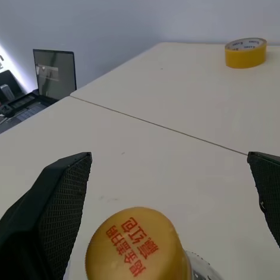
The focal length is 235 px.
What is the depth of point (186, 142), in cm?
34.6
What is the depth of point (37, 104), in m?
0.985
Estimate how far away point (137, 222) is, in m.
0.076
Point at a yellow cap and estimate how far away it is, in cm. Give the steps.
Pixel: (136, 243)
Edge pixels: (89, 243), (180, 243)
Apparent size = 180 − 89 = 91 px
Physical size ≈ 3.0 cm
Depth = focal length × physical size / apparent size = 235 × 3.0 / 91 = 7.7 cm
